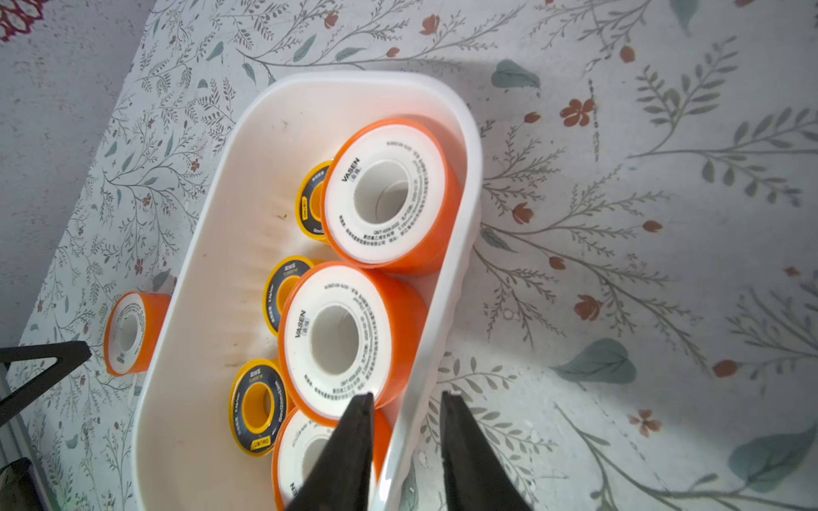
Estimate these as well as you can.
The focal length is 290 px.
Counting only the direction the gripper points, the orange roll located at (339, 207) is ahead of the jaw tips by 3in.
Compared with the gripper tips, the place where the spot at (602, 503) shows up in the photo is lower.
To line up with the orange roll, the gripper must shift left.
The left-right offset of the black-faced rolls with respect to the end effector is 5in to the left.
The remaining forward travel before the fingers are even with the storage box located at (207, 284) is 4in.
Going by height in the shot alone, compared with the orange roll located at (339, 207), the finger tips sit lower.
